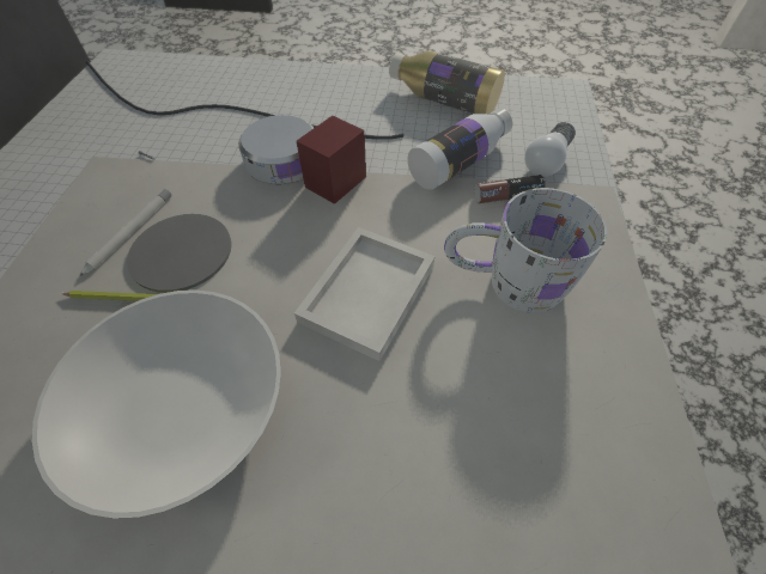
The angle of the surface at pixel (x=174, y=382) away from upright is 90°.
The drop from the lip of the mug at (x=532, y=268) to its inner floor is 76 mm.
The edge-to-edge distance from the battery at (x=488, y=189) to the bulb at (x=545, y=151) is 6 mm.
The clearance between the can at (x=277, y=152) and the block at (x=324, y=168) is 7 mm.
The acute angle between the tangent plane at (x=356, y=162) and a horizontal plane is 90°.
